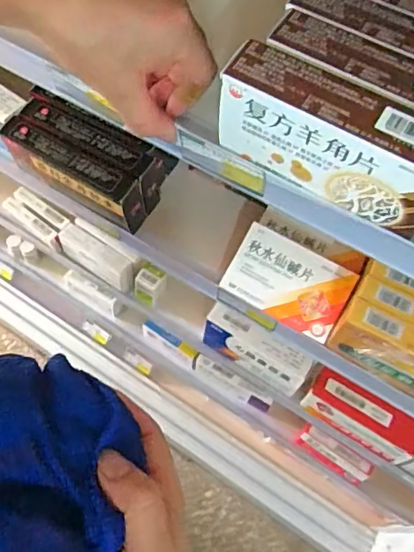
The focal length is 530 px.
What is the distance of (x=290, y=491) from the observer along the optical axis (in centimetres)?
112.5

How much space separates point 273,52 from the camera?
29.6cm

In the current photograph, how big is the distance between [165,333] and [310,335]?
17.45 inches

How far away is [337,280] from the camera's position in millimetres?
527

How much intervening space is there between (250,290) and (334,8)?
287 millimetres

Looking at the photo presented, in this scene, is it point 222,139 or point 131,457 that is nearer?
point 131,457

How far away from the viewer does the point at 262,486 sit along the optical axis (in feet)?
3.746

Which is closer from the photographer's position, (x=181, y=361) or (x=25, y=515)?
(x=25, y=515)

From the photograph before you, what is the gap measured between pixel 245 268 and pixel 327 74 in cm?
27.1

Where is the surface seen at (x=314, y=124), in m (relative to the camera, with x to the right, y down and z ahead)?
(0.059, -0.083, 0.286)

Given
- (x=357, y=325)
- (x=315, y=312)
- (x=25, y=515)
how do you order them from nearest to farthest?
1. (x=25, y=515)
2. (x=357, y=325)
3. (x=315, y=312)

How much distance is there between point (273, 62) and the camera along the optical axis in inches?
11.51

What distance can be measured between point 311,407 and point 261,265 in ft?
0.843

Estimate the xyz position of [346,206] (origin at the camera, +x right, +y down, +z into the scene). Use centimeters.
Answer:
(8.7, -4.4, 33.2)

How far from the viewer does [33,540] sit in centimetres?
27.3

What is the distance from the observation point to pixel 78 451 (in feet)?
0.955

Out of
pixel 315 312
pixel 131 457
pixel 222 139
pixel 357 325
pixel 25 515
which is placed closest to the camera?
pixel 25 515

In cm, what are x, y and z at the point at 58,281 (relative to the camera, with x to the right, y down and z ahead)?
(-28.6, 0.9, 101.1)

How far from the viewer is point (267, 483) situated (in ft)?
3.736

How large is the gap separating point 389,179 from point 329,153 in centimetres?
3.5

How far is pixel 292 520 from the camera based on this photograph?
1115 millimetres

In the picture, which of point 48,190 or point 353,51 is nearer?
point 353,51

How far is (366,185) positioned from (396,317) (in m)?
0.197
